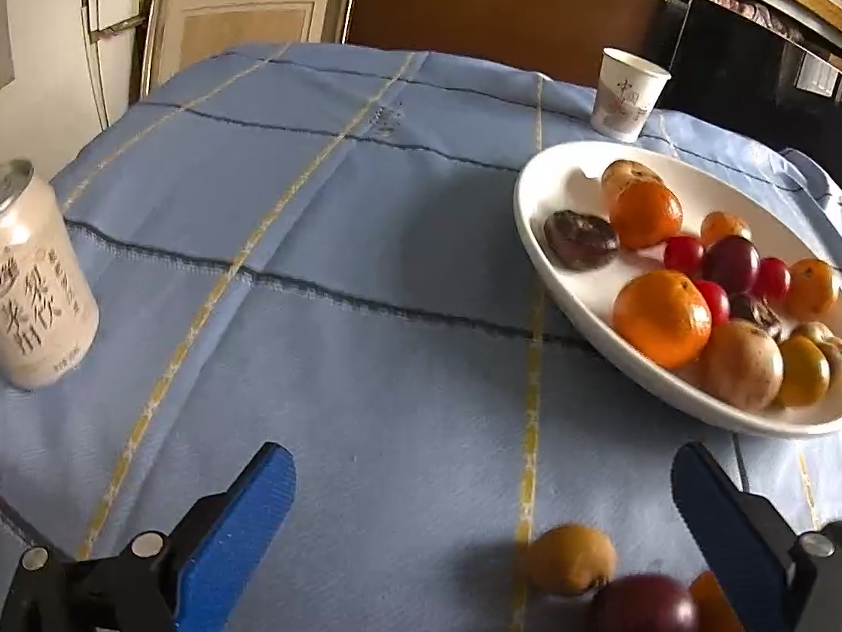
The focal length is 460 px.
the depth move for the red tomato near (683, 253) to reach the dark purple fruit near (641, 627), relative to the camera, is closer
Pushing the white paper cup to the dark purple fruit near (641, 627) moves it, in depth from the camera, closer
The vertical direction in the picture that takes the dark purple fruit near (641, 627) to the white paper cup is up.
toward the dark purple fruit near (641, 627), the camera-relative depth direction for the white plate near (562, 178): closer
